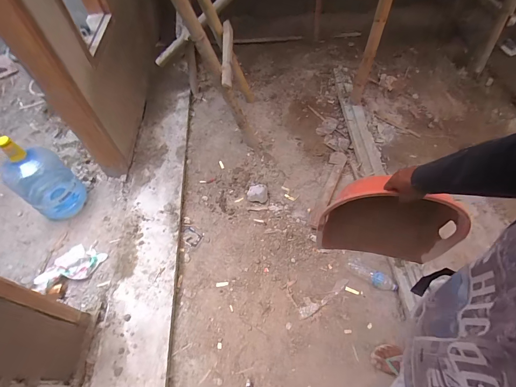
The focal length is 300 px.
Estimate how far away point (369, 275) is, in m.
1.37
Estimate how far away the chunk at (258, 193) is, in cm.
168.0
